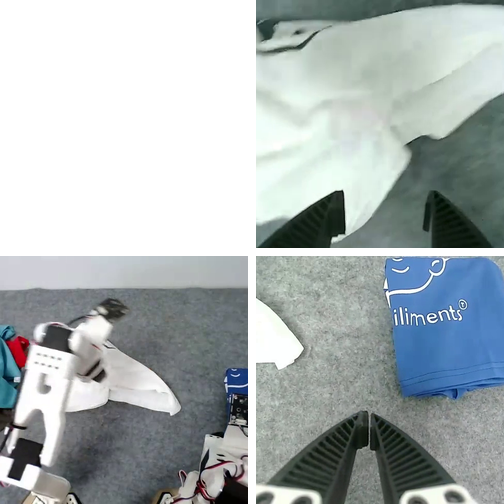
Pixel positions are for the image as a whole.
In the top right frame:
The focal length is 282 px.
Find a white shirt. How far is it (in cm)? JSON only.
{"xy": [318, 106], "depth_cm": 24.9}
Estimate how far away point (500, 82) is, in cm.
22.9
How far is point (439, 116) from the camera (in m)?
0.24
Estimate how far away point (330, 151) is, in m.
0.25
